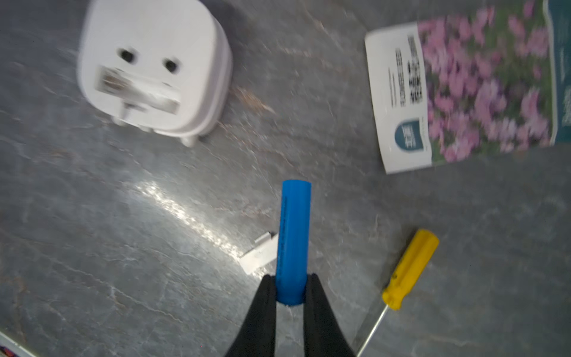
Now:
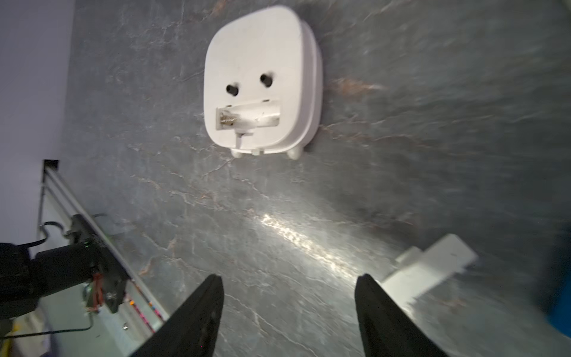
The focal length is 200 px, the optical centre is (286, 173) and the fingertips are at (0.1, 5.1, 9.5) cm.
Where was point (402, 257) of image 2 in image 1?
[258, 239]
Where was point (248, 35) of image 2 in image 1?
[159, 9]
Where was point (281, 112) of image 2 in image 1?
[181, 100]
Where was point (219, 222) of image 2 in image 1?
[78, 189]
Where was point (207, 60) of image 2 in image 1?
[97, 4]
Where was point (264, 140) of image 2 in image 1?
[157, 122]
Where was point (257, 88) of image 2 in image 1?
[158, 68]
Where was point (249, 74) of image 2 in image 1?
[151, 51]
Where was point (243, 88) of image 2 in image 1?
[141, 60]
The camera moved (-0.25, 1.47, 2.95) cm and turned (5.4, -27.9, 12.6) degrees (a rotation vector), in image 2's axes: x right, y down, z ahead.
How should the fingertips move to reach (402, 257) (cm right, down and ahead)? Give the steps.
In image 1: (258, 239)
Lens distortion: small, but non-square pixels can throw off triangulation
Depth ≈ 13.3 cm
Right of the camera ≈ 7.7 cm
Down from the camera ≈ 5.2 cm
Offset = (right, down, depth) - fingertips = (7.7, 5.2, 13.3) - (0.1, 5.1, 9.5) = (7.6, 0.1, 3.8) cm
Between the fingers? no
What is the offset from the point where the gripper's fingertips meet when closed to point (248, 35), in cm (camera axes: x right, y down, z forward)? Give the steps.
In image 1: (159, 9)
Lens distortion: small
Corrected for the turn = (159, 9) rotated by (-5.4, 27.9, -12.6) degrees = (251, 78)
Disparity in y = 78 - 35 = 43 px
Pixels from centre = 78 - 173 = -95 px
Depth = (focal length × move down - pixels from centre × move ahead) / disparity = (200 × 1.47 - (-95) × 2.95) / 43 = (294 - (-280.25)) / 43 = 574.25 / 43 = 13.4 cm
Right of the camera ≈ -2.5 cm
Down from the camera ≈ -8.6 cm
Offset = (right, down, depth) - fingertips = (-2.5, -8.6, 13.4) - (0.1, 5.1, 9.5) = (-2.6, -13.7, 3.9) cm
Between the fingers? no
